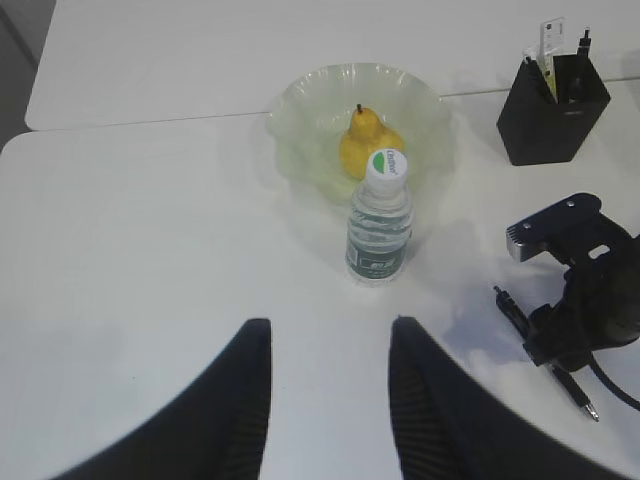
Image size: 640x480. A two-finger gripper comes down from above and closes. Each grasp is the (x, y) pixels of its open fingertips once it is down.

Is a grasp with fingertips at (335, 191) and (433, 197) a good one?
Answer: Yes

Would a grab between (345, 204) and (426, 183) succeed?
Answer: Yes

